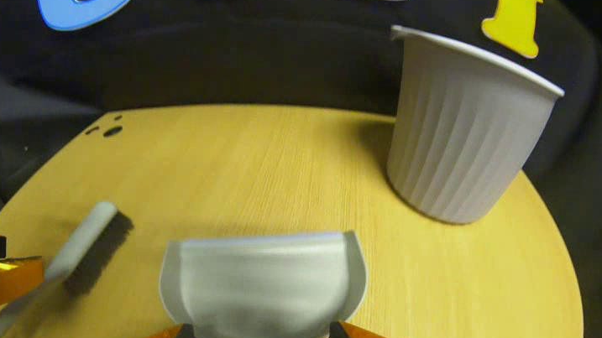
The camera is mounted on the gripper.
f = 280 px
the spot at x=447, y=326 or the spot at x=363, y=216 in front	the spot at x=447, y=326
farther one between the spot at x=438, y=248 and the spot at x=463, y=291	the spot at x=438, y=248
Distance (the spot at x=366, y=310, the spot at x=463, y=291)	121 millimetres
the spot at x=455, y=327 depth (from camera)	193 millimetres
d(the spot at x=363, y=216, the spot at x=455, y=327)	183 millimetres
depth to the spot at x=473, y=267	253 millimetres
